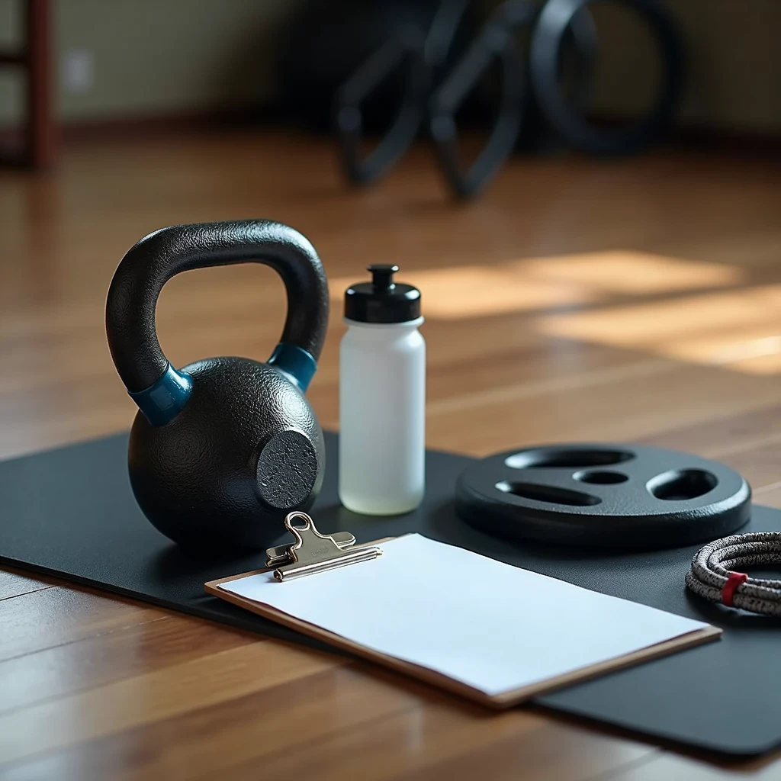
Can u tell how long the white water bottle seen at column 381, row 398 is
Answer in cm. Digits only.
20
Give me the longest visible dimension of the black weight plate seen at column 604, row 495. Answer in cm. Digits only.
24
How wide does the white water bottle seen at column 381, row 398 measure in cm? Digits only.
7
